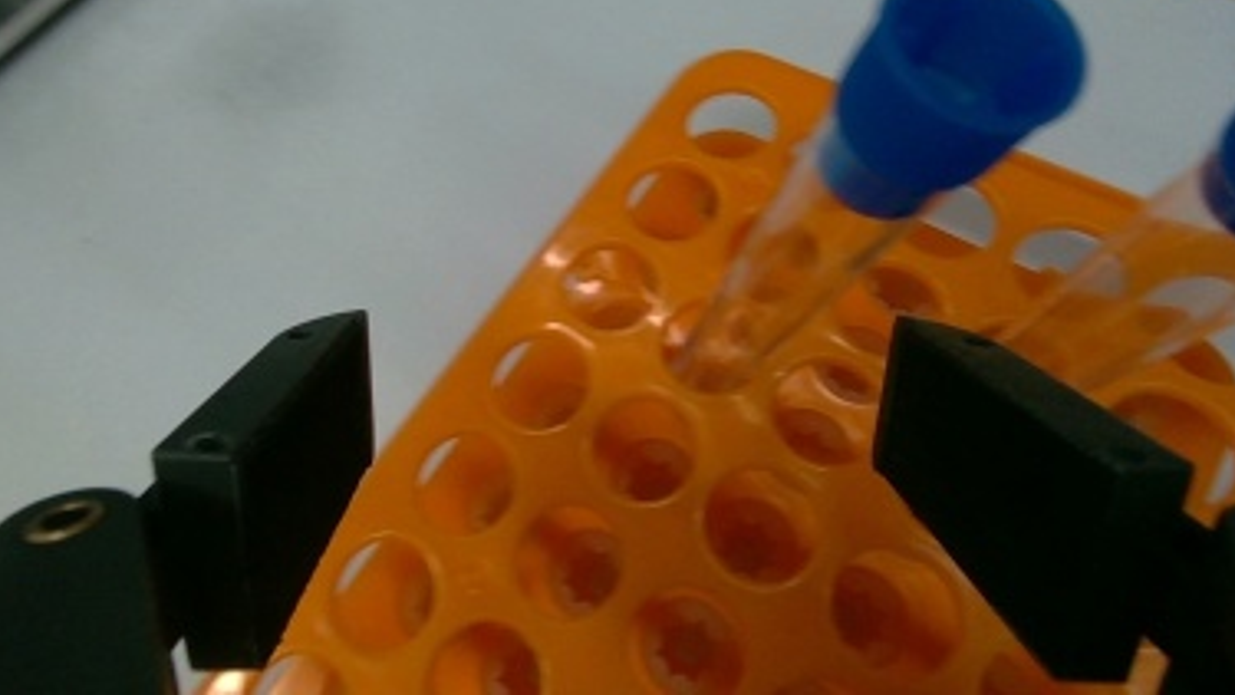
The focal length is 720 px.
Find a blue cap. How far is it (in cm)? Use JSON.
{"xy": [953, 64], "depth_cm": 6.1}
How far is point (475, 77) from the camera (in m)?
0.230
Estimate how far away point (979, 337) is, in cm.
8.3
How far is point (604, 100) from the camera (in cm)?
21.7
